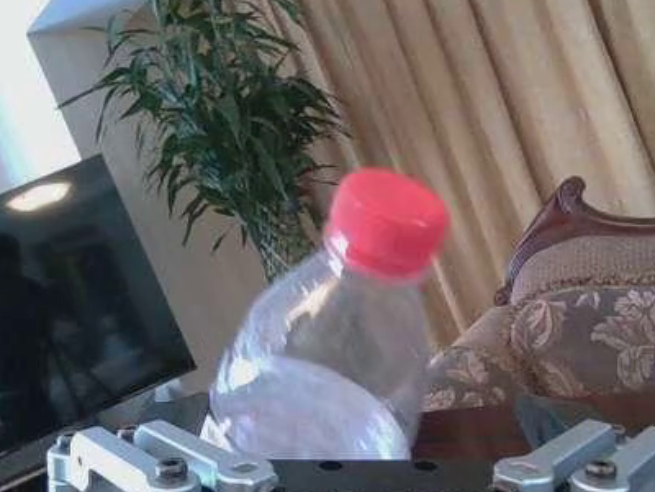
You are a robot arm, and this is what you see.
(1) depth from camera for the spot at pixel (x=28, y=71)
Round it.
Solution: 9 ft
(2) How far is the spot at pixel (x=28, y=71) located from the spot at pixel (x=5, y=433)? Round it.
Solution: 5 ft
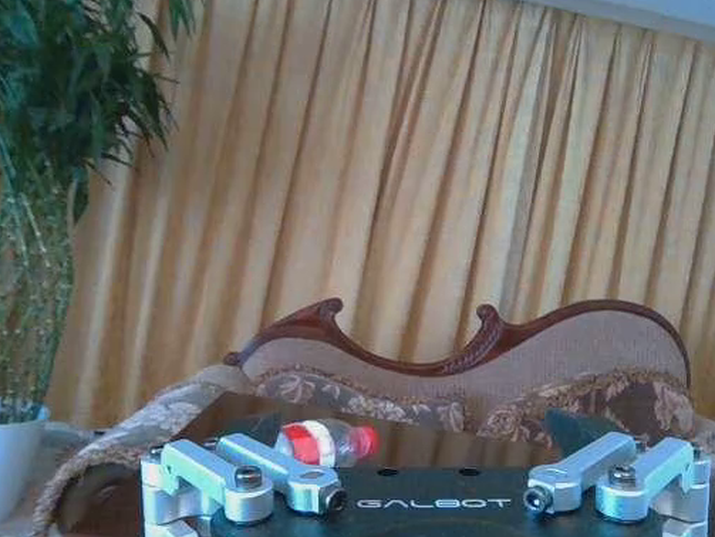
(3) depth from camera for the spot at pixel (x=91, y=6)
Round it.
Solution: 6 ft
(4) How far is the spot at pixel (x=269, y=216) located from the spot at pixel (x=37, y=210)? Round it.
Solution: 3 ft
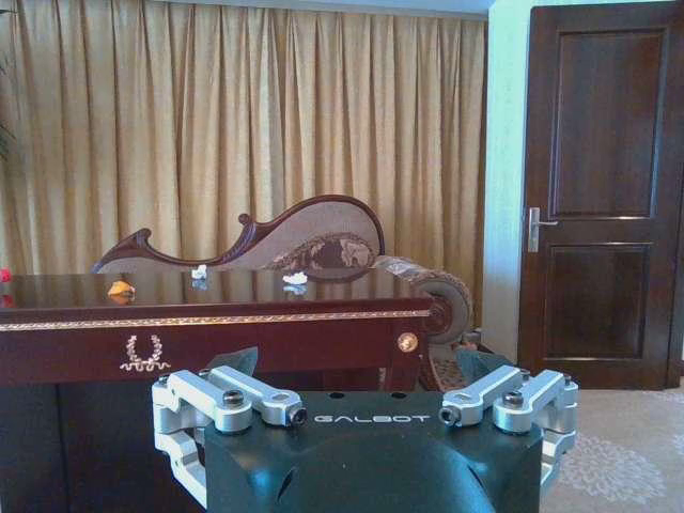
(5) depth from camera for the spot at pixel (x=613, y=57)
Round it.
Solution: 7 ft
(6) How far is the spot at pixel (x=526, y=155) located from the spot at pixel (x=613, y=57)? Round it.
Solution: 2 ft
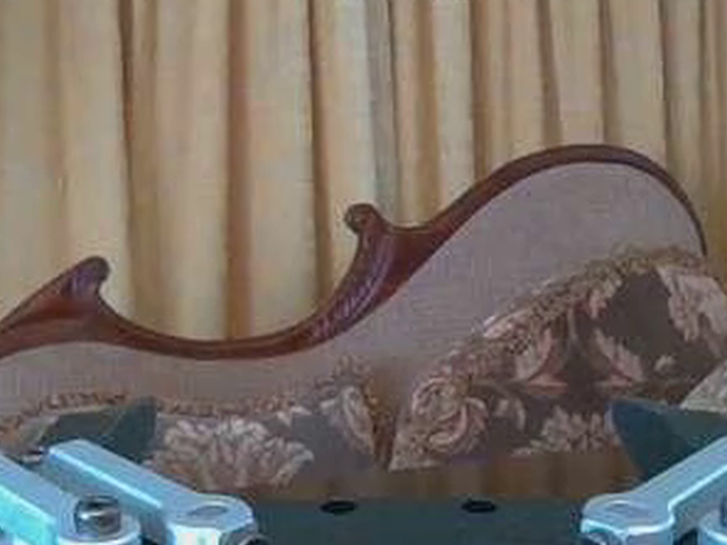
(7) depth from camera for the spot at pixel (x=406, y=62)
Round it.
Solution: 8 ft
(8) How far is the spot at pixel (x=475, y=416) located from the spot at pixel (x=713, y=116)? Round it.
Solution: 5 ft
